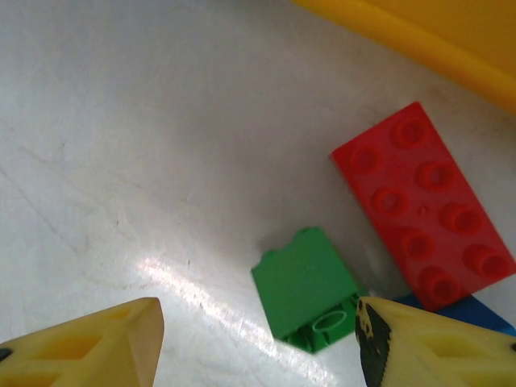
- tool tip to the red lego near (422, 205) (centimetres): 6
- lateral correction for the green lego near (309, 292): right
